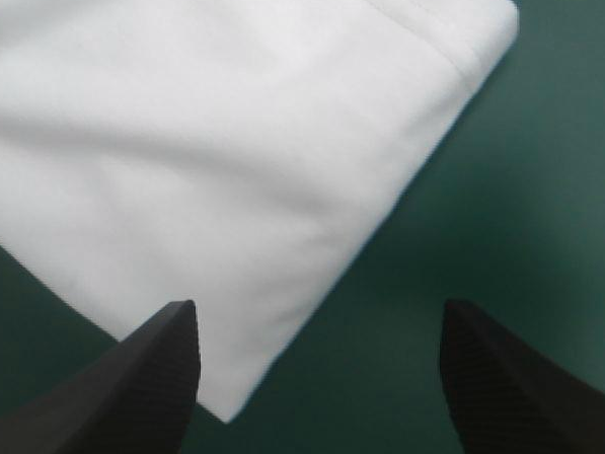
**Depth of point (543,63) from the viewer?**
Point (543,63) sits about 153mm away.

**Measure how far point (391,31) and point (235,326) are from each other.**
~123mm

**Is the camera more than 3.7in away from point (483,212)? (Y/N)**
Y

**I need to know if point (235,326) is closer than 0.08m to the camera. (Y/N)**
N

